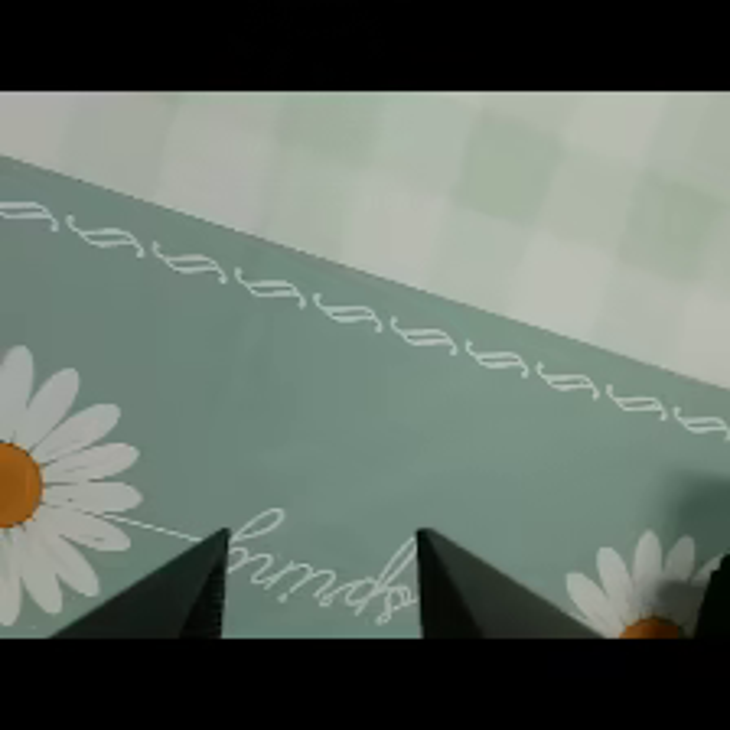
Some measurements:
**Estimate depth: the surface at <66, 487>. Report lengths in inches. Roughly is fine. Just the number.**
13

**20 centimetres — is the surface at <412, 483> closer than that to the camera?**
No.

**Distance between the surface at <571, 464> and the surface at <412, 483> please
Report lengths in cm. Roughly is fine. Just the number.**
8

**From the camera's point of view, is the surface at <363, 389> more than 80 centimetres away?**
No.

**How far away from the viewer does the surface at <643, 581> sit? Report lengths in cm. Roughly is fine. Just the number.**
37

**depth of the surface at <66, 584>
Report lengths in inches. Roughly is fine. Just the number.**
13

